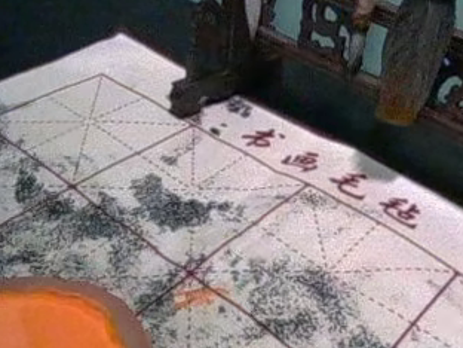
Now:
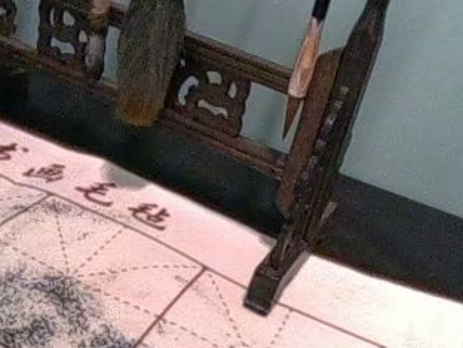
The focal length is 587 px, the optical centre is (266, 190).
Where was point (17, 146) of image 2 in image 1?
[274, 132]
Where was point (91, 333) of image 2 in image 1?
[349, 333]
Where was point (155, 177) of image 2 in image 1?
[405, 170]
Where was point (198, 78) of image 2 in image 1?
[462, 78]
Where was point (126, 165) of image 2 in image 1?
[376, 156]
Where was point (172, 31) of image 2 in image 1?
[442, 35]
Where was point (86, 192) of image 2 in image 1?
[340, 184]
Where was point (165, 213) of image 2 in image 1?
[415, 210]
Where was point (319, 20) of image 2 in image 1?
out of view
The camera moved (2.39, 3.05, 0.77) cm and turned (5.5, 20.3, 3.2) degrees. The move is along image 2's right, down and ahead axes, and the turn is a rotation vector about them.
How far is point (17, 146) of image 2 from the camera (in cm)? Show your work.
In image 1: (274, 132)
Lens distortion: small
With the camera's turn undone = (274, 132) rotated by (-5.5, -20.3, -3.2) degrees = (56, 193)
Disparity in y = 193 - 146 = 47 px
Pixels from centre = 193 - 190 = 3 px
Depth = (focal length * move down - pixels from centre * move ahead) / disparity = (587 * 3.05 - 3 * 0.77) / 47 = (1790.35 - 2.31) / 47 = 1788.04 / 47 = 38.0 cm
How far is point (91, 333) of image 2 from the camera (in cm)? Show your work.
In image 1: (349, 333)
Lens distortion: small
With the camera's turn undone = (349, 333) rotated by (-5.5, -20.3, -3.2) degrees = (148, 398)
Disparity in y = 398 - 333 = 65 px
Pixels from centre = 398 - 190 = 208 px
Depth = (focal length * move down - pixels from centre * move ahead) / disparity = (587 * 3.05 - 208 * 0.77) / 65 = (1790.35 - 160.16) / 65 = 1630.19 / 65 = 25.1 cm
